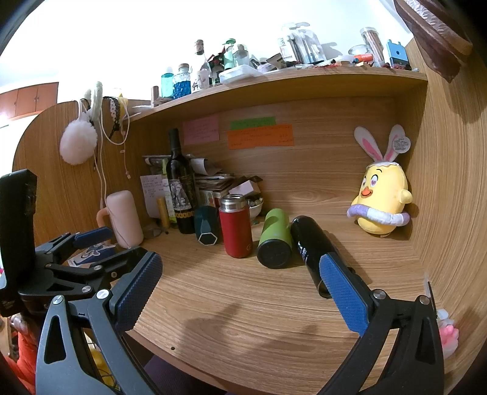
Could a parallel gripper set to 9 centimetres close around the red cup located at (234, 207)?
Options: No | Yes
Yes

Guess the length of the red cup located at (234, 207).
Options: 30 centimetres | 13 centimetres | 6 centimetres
13 centimetres

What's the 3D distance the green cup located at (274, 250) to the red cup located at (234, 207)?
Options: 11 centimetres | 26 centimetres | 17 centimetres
11 centimetres

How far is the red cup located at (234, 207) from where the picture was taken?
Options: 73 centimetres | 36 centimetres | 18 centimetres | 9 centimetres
36 centimetres

